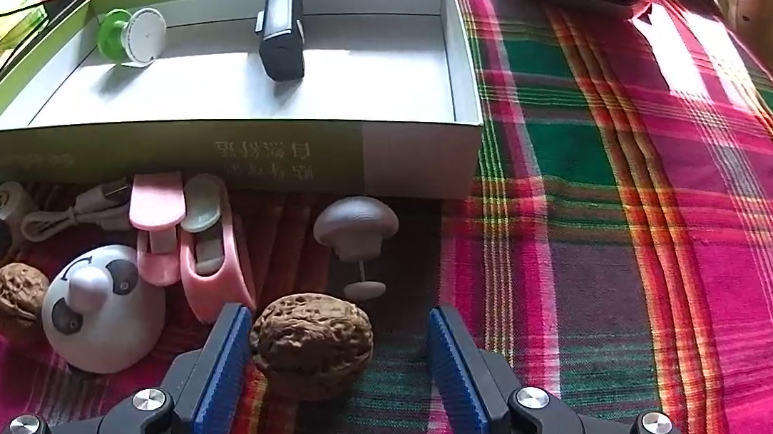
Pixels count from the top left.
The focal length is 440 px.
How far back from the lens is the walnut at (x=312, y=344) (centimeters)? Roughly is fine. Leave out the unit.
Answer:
10
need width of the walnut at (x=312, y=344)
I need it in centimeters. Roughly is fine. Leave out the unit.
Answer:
3
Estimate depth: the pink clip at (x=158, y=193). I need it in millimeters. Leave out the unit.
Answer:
132
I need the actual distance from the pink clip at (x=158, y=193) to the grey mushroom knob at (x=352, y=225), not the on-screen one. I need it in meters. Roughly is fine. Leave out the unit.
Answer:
0.06
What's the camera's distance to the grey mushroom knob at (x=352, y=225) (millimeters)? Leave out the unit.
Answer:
125
